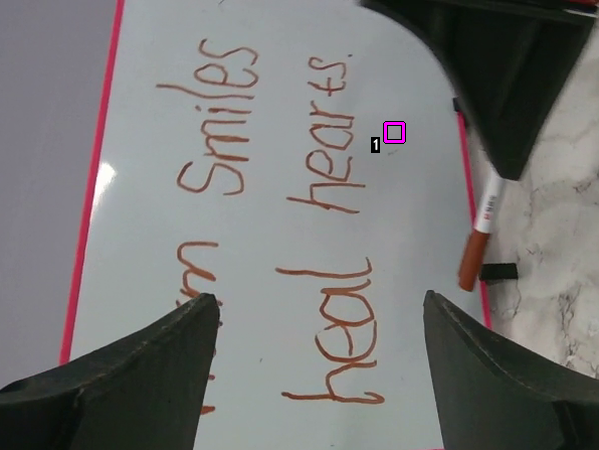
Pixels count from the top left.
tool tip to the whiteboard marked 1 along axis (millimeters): 233
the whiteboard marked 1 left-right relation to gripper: right
